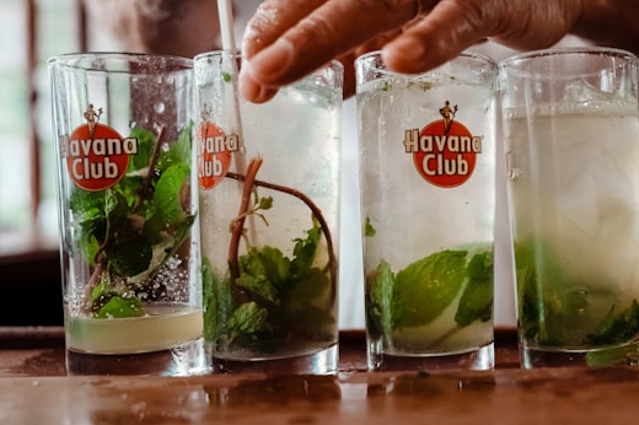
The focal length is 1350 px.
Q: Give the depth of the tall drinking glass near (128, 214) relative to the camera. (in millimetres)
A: About 690 millimetres from the camera.
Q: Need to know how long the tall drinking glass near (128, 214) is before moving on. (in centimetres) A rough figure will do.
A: That's around 16 centimetres.
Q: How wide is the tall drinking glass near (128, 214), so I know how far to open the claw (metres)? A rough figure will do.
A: 0.07 metres, roughly.
